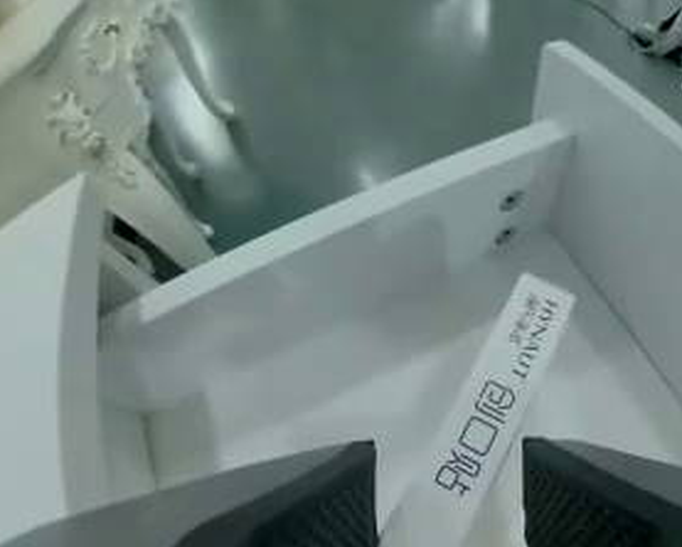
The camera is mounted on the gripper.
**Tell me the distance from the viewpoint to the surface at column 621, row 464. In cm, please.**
Looks like 6.1 cm.

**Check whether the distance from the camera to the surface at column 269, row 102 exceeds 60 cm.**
yes

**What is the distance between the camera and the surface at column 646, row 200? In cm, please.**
11.3 cm, roughly.

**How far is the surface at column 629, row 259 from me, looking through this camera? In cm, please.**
About 13.7 cm.

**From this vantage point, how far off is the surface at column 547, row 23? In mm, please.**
It's 1290 mm away.

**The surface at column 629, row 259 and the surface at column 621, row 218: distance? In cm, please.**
Close to 2.2 cm.

